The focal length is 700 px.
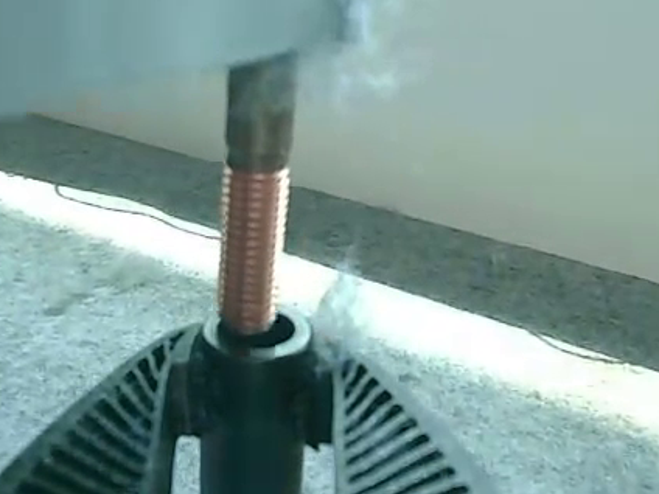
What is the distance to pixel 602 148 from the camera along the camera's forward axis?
447mm

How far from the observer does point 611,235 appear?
18.35 inches

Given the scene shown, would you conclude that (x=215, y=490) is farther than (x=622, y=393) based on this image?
No

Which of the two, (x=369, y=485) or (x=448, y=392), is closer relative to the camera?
(x=369, y=485)

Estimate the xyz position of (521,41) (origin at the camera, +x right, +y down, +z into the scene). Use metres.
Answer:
(0.120, -0.129, 0.440)

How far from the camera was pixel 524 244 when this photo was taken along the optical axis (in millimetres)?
493

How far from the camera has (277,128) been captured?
0.103 metres

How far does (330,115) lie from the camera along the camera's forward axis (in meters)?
0.520

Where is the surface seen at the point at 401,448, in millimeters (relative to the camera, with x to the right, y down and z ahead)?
(10, 27, 95)

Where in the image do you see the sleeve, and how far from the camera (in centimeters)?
(247,446), 11.7 centimeters

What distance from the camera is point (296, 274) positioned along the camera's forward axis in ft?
1.425

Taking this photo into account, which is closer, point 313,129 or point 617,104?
point 617,104

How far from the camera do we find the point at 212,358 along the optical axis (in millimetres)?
114

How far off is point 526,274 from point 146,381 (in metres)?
0.381

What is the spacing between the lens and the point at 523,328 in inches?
15.86

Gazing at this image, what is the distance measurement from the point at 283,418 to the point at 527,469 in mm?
224

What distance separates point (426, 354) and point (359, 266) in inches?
3.63

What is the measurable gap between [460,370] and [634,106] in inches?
7.80
